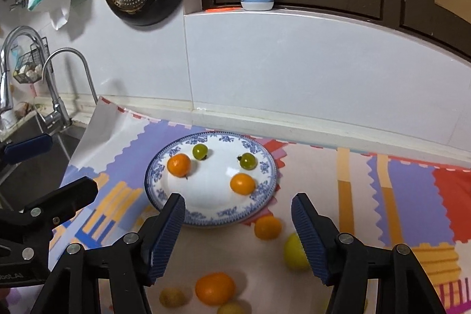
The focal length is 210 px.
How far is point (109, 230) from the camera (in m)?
0.249
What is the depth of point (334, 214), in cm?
27.1
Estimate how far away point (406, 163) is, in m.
0.325
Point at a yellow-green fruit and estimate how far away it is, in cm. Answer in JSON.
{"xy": [295, 252], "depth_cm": 19.6}
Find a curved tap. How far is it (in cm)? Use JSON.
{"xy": [84, 61], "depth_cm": 35.0}
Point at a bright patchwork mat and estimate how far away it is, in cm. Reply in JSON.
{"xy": [407, 188], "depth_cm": 28.8}
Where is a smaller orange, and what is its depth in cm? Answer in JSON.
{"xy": [268, 227], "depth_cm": 23.7}
